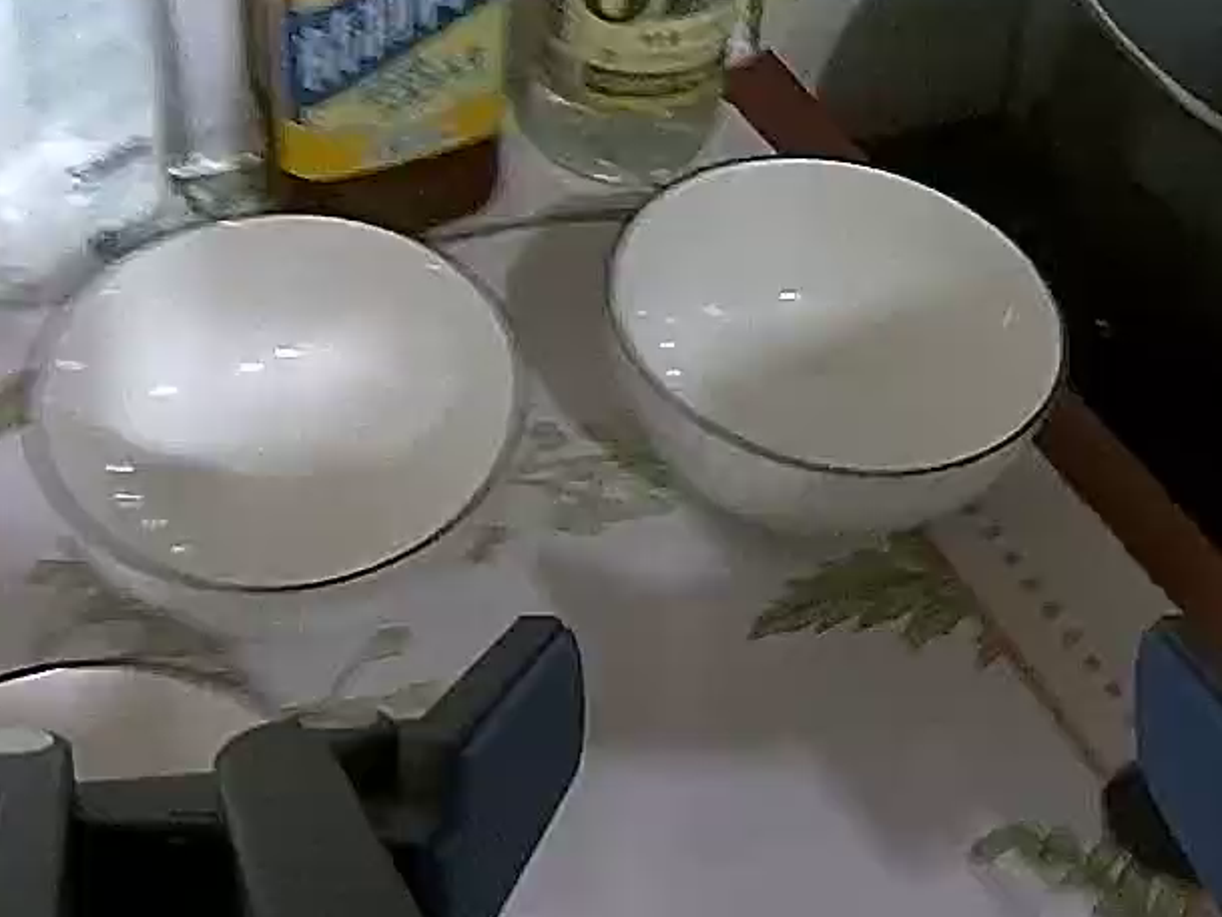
What would you say the width of the small white bowl at pixel [843, 350] is, in centimetres? Just the number.
Answer: 12
So how far away from us is the small white bowl at pixel [843, 350] in this picture, in centimetres? Just the number.
Answer: 44
